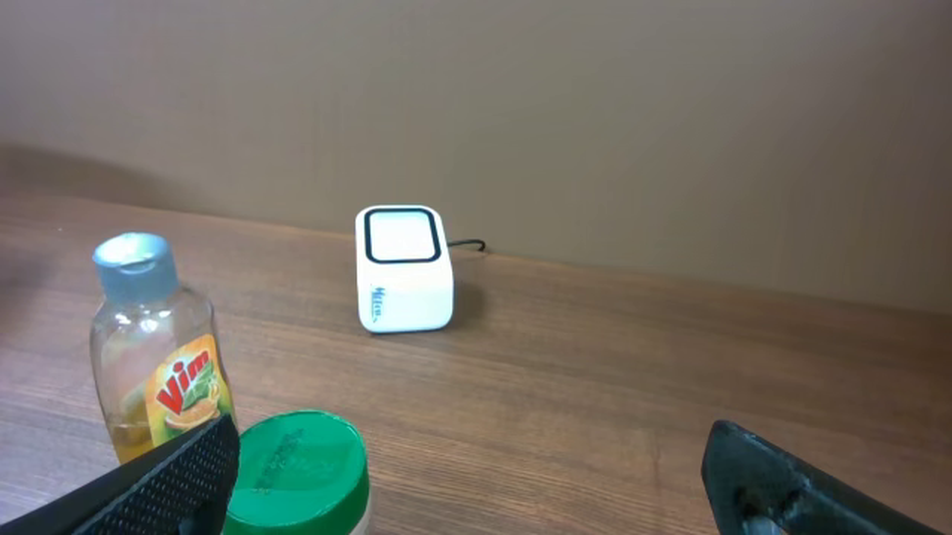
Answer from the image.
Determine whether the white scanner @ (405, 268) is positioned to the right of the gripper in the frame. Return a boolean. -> false
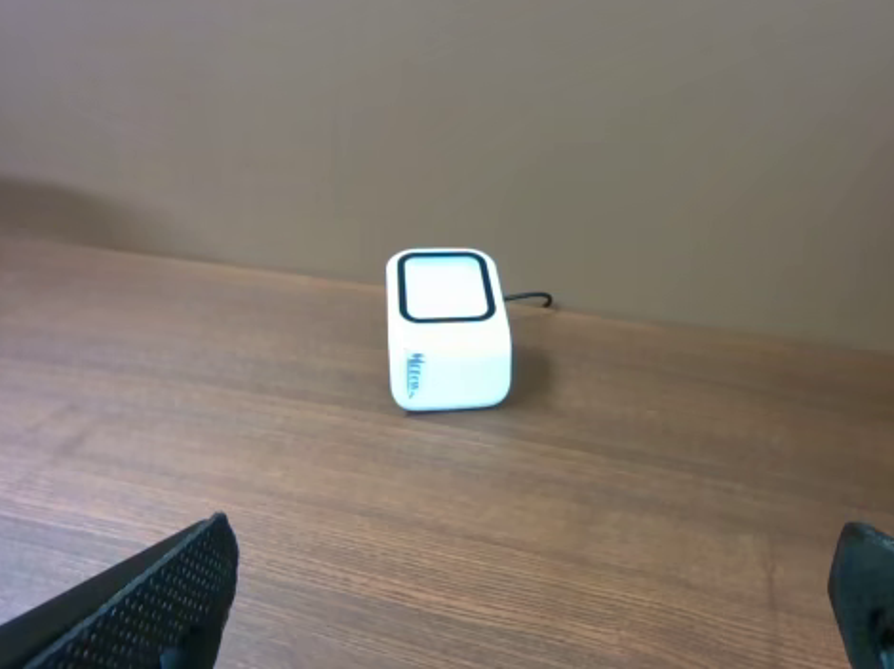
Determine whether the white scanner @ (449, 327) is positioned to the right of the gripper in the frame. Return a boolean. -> false
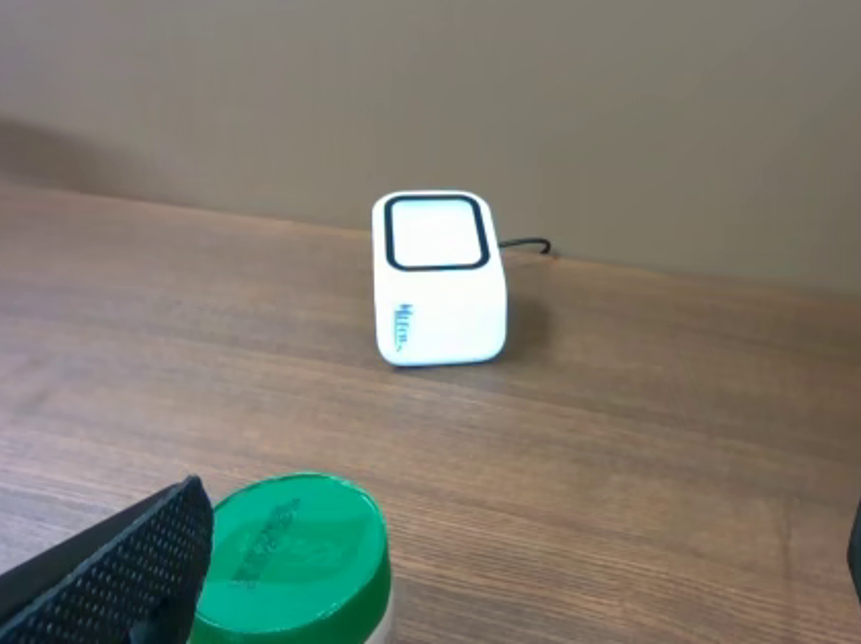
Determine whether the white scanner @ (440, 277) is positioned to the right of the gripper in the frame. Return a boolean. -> false
